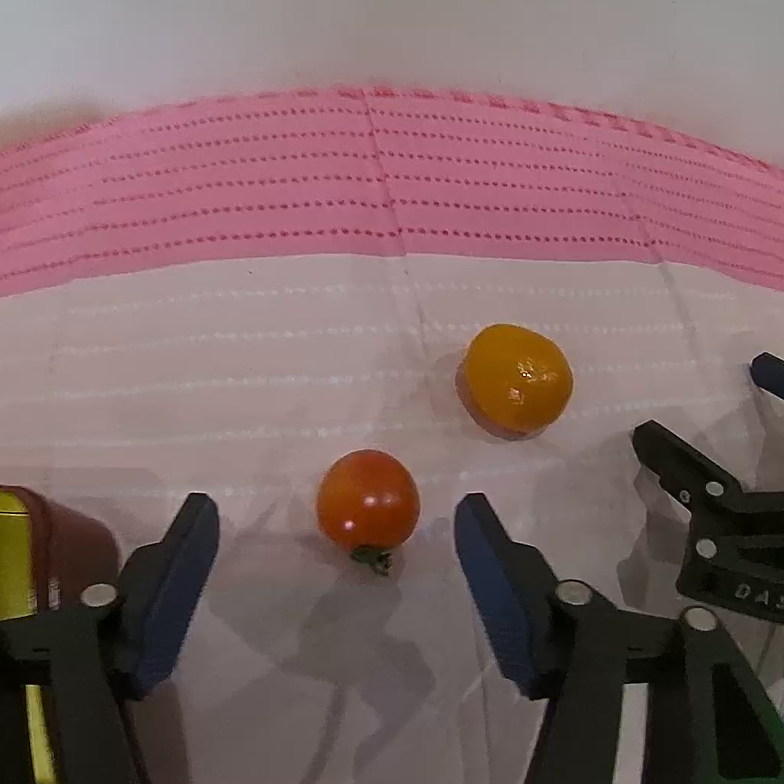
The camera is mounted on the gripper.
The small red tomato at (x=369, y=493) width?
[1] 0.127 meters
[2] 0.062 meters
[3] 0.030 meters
[3] 0.030 meters
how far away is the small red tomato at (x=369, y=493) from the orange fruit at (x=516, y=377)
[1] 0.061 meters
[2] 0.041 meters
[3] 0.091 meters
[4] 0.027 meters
[1] 0.061 meters
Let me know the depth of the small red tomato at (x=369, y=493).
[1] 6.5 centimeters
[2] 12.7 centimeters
[2] 12.7 centimeters
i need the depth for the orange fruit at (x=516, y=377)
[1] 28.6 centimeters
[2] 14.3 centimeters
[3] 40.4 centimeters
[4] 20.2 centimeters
[2] 14.3 centimeters
